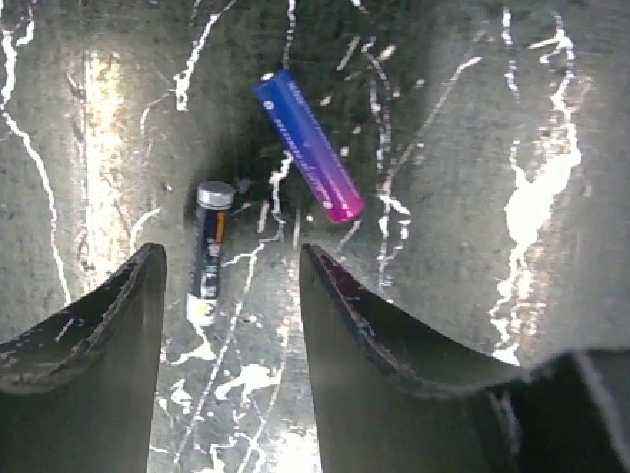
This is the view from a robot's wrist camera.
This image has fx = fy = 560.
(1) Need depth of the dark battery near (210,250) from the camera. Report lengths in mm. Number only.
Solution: 157
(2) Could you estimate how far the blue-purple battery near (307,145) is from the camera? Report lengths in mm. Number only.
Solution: 144
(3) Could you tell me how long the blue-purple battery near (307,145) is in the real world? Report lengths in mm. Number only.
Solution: 44
